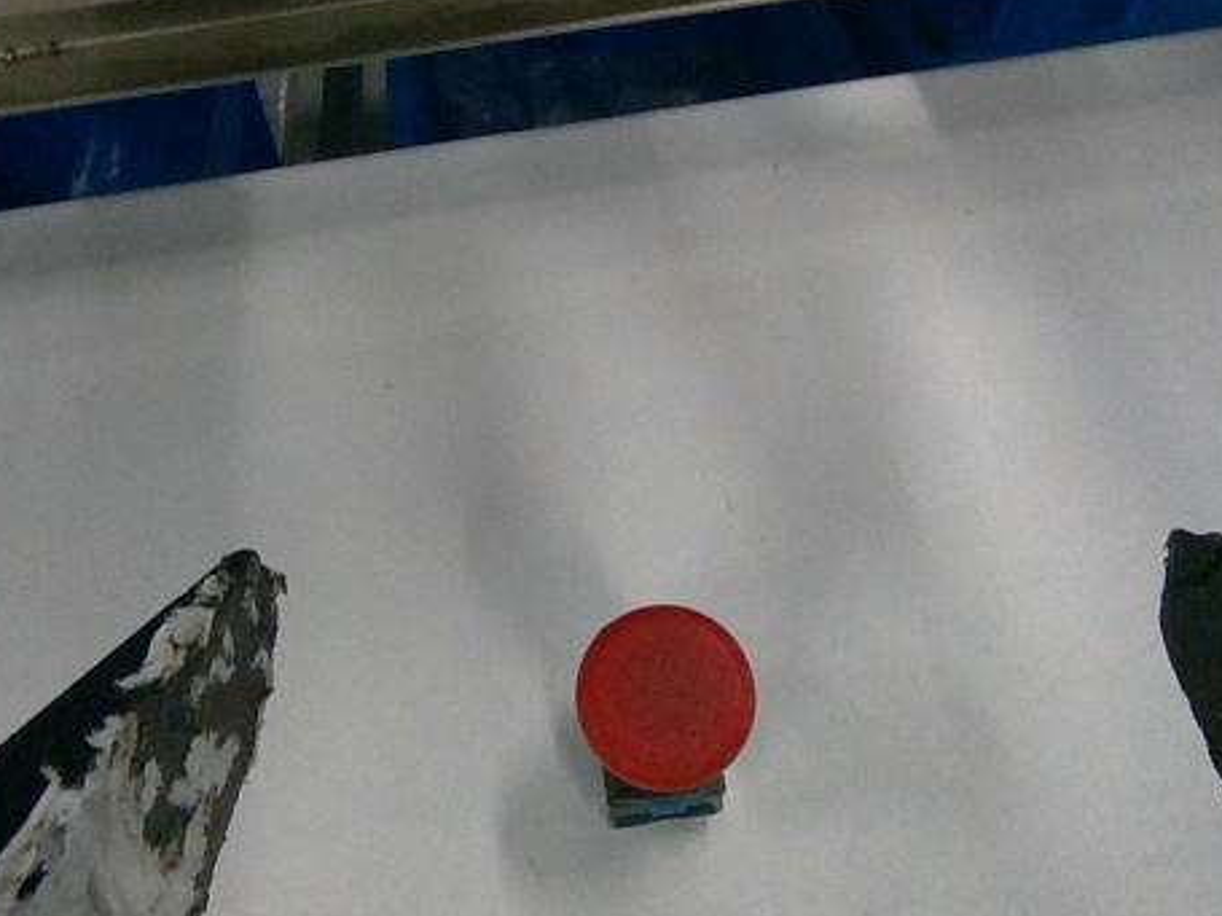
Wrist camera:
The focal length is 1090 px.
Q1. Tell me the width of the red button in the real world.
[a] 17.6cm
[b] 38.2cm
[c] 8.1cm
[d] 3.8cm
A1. [d] 3.8cm

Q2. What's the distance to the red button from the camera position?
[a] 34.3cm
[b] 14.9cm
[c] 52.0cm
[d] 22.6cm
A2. [d] 22.6cm

